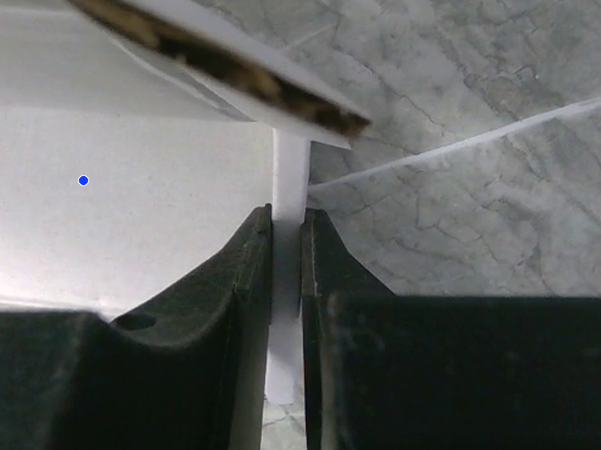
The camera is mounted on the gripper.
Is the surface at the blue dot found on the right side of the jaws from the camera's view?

No.

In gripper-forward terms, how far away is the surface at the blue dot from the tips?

2.1 cm.

